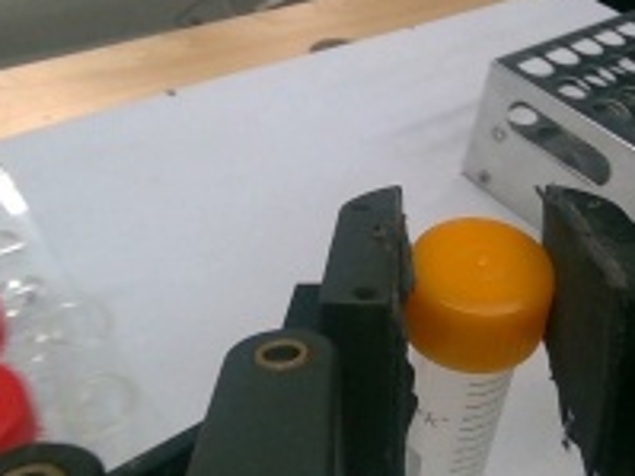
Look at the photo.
nearer the camera, the surface at 489,113 or the tube at 451,442 - the tube at 451,442
the surface at 422,39 depth - 512 millimeters
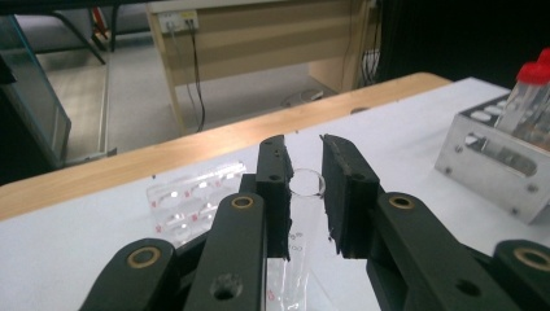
nearer the camera, the pale wooden desk at 253,38 or the surface at 182,209 - the surface at 182,209
the surface at 239,106 depth - 1962 millimeters
